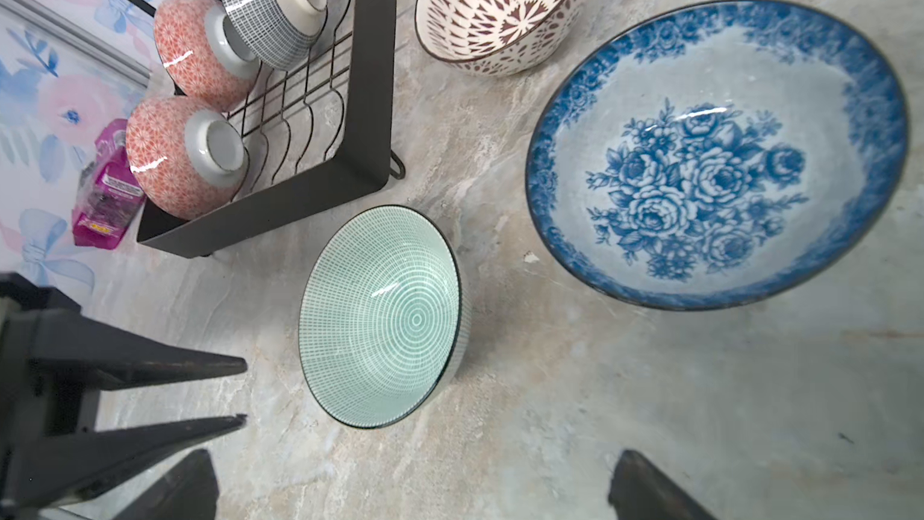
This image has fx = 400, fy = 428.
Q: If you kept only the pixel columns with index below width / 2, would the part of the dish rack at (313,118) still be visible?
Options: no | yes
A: yes
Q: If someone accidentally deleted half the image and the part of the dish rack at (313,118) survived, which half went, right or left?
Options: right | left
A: right
